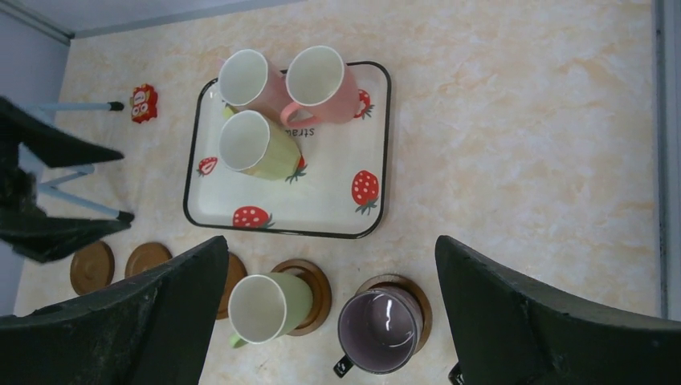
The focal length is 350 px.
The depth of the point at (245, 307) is 17.3 in.
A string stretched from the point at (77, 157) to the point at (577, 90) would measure 24.0 in.
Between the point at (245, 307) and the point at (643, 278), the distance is 18.3 in.
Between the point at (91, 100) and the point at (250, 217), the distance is 20.2 in.
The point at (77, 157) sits 15.4 in from the camera.
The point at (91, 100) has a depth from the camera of 29.9 in.
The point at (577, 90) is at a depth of 17.1 in.
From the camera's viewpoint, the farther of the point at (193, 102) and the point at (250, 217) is the point at (193, 102).
